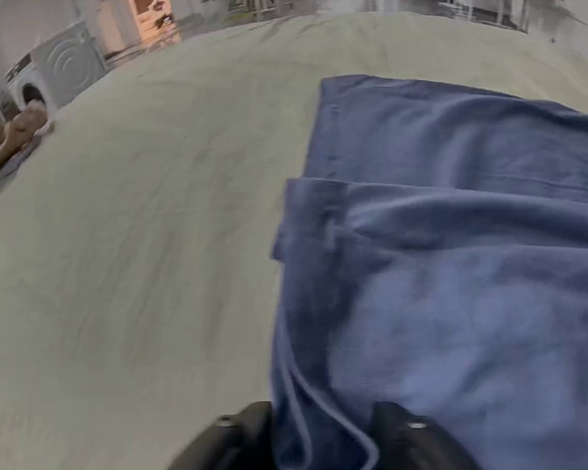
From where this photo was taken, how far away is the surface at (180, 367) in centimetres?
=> The depth of the surface at (180, 367) is 11.7 centimeters.
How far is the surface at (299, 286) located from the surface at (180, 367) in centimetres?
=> In the real scene, the surface at (299, 286) and the surface at (180, 367) are separated by 7.6 centimeters, point to point.
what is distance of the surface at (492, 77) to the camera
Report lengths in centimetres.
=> The surface at (492, 77) is at a depth of 28.2 centimeters.
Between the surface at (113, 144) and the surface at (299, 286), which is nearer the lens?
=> Between the surface at (299, 286) and the surface at (113, 144), the one that comes first in depth is the surface at (299, 286).
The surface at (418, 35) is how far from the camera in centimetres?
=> Along the camera's viewing axis, the surface at (418, 35) is 42.6 centimeters out.
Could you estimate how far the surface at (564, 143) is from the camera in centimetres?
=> Seen from the camera, the surface at (564, 143) lies at a depth of 21.7 centimeters.
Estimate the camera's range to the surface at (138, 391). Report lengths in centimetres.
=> The estimated depth of the surface at (138, 391) from the camera is 11.2 centimeters.
